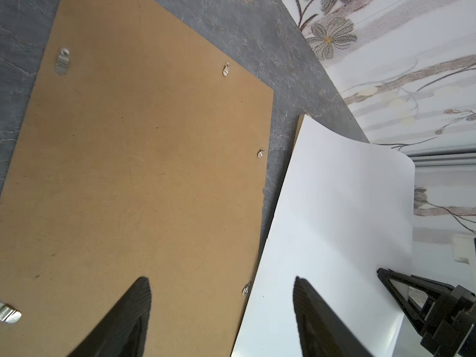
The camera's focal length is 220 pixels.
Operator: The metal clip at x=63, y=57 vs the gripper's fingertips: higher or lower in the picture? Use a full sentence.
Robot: In the picture, the metal clip at x=63, y=57 appears higher than the gripper's fingertips.
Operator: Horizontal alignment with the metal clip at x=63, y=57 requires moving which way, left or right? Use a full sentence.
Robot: From the hand's current position, the metal clip at x=63, y=57 is to the left.
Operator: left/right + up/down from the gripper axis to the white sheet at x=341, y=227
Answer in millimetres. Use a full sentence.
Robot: The alignment correction needed for the white sheet at x=341, y=227 in the tool frame is 212 millimetres to the right and 175 millimetres down.
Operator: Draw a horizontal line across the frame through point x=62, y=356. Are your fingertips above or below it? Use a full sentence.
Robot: In the frame, the fingertips are above point x=62, y=356.
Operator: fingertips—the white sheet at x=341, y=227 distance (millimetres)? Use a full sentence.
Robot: The straight-line distance between the gripper tips and the white sheet at x=341, y=227 is 358 millimetres.
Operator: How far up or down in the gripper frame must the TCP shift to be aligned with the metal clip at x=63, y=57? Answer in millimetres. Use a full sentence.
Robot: The up/down move of the end effector in its own frame that lines it up with the metal clip at x=63, y=57 is 82 millimetres up.
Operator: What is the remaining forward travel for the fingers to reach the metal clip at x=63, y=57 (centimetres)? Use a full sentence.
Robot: Ignoring sideways offset, the metal clip at x=63, y=57 is ahead of the fingertips along the gripper's axis by 14.9 centimetres.
